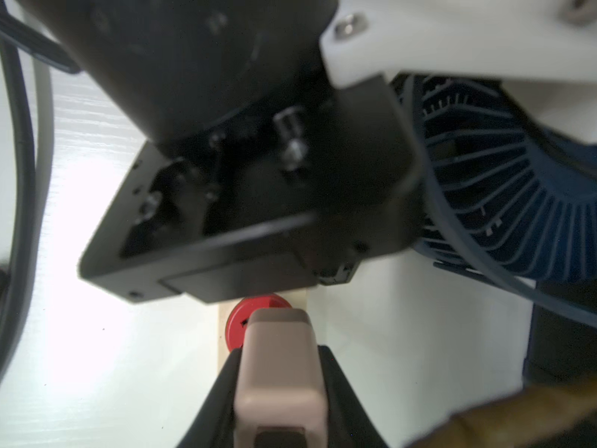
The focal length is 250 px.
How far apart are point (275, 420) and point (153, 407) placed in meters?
0.128

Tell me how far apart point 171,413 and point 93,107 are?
0.572ft

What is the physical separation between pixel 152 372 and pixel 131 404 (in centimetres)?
2.1

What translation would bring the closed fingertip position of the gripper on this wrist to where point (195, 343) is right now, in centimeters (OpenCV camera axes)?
(-5.6, 2.0, 5.5)

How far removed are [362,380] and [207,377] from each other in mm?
107

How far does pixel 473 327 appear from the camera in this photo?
20.3 centimetres

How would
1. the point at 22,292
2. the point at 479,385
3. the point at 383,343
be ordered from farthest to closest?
the point at 479,385, the point at 383,343, the point at 22,292

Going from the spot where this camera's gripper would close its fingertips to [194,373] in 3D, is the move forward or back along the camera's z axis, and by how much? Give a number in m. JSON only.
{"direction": "forward", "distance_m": 0.056}

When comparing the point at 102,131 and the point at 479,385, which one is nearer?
the point at 102,131

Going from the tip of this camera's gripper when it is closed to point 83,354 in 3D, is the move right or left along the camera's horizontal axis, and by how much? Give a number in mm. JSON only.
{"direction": "left", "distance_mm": 117}

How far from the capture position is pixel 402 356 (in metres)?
0.189

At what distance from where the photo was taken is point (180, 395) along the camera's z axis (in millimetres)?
150

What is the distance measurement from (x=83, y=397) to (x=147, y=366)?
0.124 ft

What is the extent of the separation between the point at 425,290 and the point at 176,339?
6.75 inches

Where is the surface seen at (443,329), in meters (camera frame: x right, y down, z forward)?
(0.105, 0.072, 0.196)

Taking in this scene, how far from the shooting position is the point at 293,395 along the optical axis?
2.64 inches

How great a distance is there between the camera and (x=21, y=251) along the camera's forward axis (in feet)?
0.399

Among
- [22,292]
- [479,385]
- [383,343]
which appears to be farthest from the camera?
[479,385]

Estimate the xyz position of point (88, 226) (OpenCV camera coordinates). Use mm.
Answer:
(-119, 1, 132)

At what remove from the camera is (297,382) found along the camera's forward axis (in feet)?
0.229

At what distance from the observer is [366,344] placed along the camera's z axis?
0.595 ft

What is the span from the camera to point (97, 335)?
136mm

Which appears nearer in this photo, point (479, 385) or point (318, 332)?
point (318, 332)

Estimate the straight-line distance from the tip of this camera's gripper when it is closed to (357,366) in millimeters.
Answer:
107

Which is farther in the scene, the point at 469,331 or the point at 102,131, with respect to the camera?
the point at 469,331

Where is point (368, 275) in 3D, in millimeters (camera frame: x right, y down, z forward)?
(47, 33, 178)

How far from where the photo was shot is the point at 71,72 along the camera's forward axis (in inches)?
4.88
